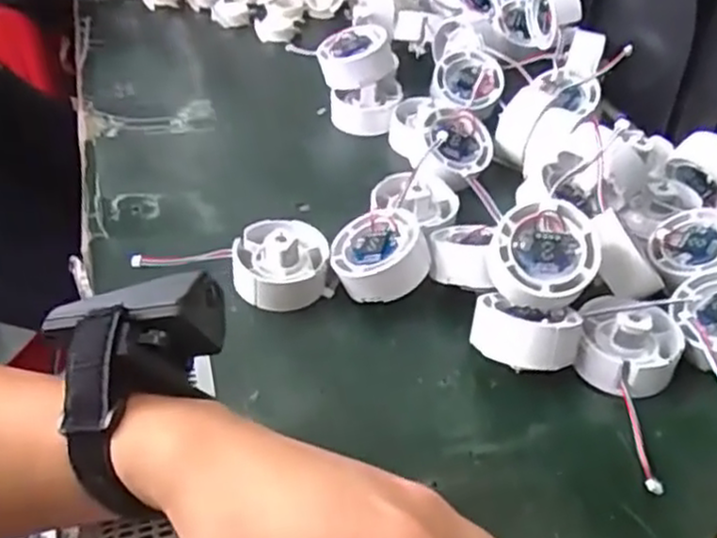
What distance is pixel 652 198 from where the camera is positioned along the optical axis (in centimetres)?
48.8

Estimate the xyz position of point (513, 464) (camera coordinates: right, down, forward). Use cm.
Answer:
(7.3, 9.2, 35.5)

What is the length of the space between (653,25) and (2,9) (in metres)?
1.321

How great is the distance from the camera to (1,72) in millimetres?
1008

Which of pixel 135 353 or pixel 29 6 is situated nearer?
pixel 135 353

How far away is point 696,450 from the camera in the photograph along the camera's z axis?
0.360 m

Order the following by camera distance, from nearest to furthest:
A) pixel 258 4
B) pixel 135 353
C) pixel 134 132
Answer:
pixel 135 353
pixel 134 132
pixel 258 4

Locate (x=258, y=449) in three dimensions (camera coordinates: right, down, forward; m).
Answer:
(-0.036, 0.064, 0.268)

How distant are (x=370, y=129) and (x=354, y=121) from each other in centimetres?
1.4

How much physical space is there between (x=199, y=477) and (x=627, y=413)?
0.230m

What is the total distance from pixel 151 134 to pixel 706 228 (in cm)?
39.0

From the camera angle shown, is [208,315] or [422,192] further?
[422,192]

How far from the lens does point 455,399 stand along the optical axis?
387 millimetres

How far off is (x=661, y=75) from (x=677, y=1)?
0.061 m

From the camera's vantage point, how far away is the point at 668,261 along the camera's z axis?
0.443 m

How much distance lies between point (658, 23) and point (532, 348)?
0.391 metres

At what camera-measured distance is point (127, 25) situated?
28.23 inches

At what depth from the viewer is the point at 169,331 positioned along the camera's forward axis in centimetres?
29.5

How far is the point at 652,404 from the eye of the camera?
387mm

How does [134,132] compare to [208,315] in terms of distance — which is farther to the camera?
[134,132]

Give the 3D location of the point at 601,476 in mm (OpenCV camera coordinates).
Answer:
(113, 96, 348)

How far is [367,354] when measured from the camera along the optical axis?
1.330 ft

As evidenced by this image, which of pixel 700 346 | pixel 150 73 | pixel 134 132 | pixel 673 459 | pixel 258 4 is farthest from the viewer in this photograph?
pixel 258 4
